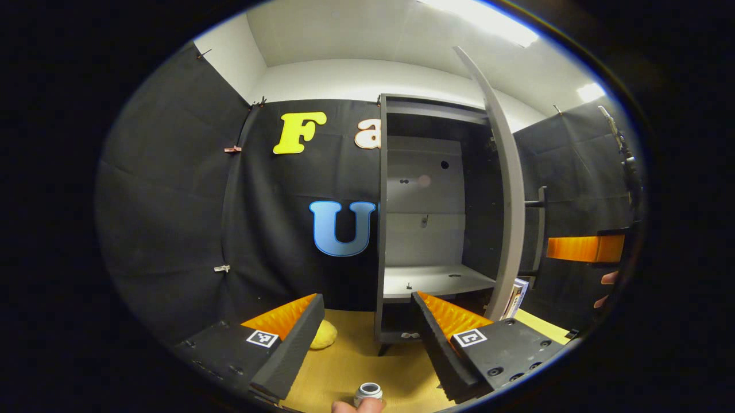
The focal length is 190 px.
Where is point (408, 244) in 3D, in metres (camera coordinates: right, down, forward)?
(0.168, 0.159, 0.701)

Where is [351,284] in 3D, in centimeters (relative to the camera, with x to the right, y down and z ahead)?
(-7.3, 43.3, 85.4)

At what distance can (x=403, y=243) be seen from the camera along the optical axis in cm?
70.2

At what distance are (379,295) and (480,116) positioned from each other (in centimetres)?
70.5

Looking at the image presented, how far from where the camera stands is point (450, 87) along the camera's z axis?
99.9 cm

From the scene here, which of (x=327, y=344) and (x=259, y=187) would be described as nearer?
(x=327, y=344)

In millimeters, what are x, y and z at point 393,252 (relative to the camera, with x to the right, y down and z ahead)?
(106, 193, 703)

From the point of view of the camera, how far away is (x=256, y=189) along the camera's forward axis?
84.4cm

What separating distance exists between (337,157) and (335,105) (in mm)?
419

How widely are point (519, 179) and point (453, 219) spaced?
0.39 meters

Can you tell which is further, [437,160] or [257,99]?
[257,99]

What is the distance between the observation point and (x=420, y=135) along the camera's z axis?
0.69 metres

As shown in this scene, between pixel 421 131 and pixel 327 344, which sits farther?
pixel 421 131

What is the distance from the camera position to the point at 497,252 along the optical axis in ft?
1.44

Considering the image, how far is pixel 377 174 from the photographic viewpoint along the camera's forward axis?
35.84 inches

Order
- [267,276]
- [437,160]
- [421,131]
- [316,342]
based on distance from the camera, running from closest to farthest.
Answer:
[316,342] < [421,131] < [437,160] < [267,276]

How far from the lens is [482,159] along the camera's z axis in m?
0.55

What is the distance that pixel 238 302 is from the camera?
743 millimetres

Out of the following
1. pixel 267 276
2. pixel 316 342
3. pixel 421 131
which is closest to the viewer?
pixel 316 342

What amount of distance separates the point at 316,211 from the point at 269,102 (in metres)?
0.93

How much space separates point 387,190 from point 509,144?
485 mm

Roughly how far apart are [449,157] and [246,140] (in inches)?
43.81

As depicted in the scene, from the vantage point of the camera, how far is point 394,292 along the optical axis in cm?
44.1
